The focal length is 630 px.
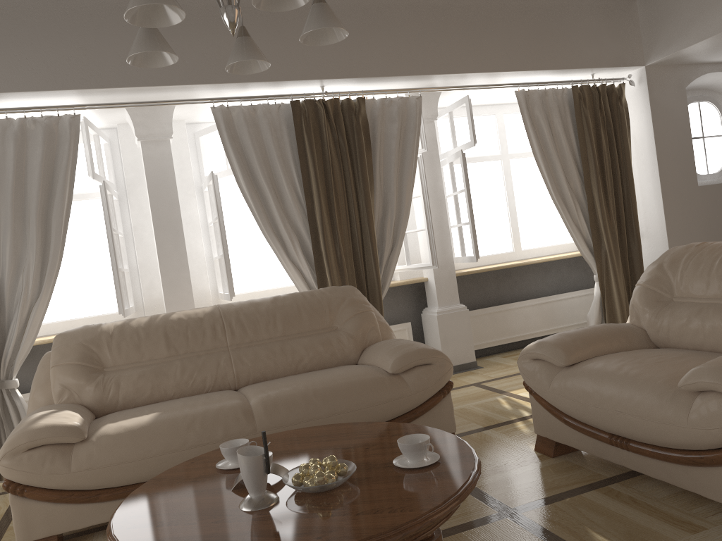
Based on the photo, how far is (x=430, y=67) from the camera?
4.57 m

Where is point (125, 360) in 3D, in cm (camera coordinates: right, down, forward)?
(-124, 47, 328)

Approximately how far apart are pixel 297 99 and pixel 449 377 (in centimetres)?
256

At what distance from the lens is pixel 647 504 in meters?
2.32

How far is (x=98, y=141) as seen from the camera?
14.5ft

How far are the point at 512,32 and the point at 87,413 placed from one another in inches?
157

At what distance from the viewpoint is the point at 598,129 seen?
519 centimetres

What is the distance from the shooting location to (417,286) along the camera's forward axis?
5484mm

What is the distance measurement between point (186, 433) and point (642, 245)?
14.4 feet

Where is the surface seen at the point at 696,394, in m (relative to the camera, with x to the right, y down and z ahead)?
(1.15, 0.43, 2.15)

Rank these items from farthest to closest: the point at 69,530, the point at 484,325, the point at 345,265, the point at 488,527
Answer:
1. the point at 484,325
2. the point at 345,265
3. the point at 69,530
4. the point at 488,527

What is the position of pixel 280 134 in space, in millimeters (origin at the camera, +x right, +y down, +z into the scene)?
(-560, -951, 4379)

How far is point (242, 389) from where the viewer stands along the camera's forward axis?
329cm

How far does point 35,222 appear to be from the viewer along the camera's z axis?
3.82 meters

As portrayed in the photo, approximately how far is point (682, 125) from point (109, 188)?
4.66 meters

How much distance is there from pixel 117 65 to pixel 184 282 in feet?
4.94

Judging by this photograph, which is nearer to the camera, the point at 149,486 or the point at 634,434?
the point at 149,486

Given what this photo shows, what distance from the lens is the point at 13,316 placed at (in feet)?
12.5

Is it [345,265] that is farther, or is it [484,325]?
[484,325]

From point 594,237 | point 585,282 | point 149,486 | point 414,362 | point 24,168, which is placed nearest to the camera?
point 149,486

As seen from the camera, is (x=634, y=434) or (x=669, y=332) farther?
(x=669, y=332)

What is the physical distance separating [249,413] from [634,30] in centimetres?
450

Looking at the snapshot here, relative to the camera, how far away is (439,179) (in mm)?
5175
